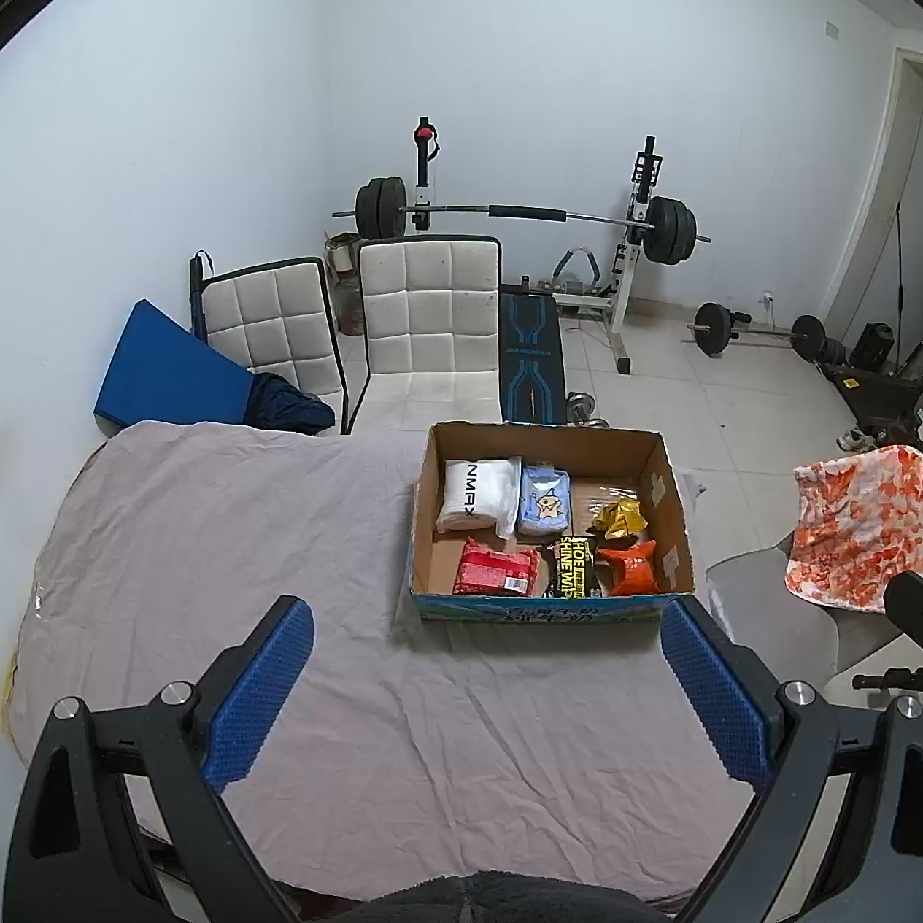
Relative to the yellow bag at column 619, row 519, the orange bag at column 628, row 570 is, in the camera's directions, 0.3 cm right, 6.1 cm down and 4.0 cm back.
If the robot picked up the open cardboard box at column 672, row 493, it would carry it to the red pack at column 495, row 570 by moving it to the left in the frame.
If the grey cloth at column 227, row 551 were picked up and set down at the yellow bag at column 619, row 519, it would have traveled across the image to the right.
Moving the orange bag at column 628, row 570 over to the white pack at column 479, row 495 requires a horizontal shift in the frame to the left.
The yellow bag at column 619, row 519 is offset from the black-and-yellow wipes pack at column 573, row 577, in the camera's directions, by 6.3 cm right, 7.5 cm up and 1.1 cm forward.
